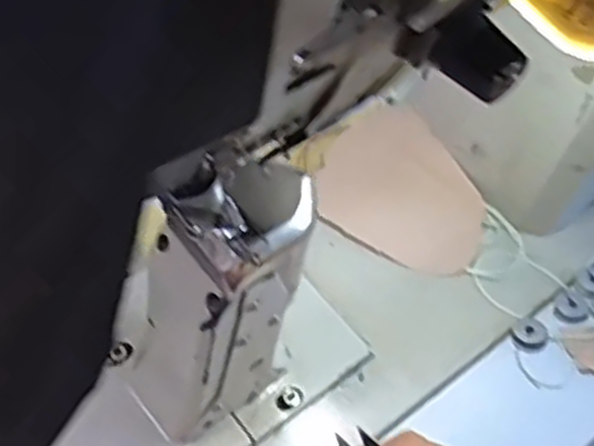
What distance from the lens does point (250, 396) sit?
0.48 meters

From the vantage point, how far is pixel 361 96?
304 millimetres

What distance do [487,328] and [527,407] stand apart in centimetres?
5.6

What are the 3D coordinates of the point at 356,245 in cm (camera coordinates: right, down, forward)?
(4.1, 1.6, 56.8)

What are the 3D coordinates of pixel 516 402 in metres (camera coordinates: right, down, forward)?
(0.140, 0.115, 0.527)

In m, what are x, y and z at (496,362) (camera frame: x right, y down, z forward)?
(0.130, 0.091, 0.538)

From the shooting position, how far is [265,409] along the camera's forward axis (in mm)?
483

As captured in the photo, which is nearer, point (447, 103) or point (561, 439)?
point (561, 439)

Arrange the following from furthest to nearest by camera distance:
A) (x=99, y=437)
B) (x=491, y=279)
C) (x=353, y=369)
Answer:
(x=491, y=279)
(x=353, y=369)
(x=99, y=437)

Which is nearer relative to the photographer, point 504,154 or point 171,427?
point 171,427

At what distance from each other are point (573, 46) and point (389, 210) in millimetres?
294

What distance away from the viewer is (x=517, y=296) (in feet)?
1.85

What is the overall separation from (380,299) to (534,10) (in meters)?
0.27

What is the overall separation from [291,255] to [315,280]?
0.19 metres

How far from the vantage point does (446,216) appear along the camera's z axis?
1.934ft

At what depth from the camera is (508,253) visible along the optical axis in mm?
582

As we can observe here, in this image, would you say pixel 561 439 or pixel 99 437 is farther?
pixel 561 439

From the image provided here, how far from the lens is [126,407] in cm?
46.3

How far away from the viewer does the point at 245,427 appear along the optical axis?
0.47 meters

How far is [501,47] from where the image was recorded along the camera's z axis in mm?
241

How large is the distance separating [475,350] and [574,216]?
137mm

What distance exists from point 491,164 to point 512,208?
0.04m

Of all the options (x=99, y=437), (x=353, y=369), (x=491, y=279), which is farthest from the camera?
(x=491, y=279)
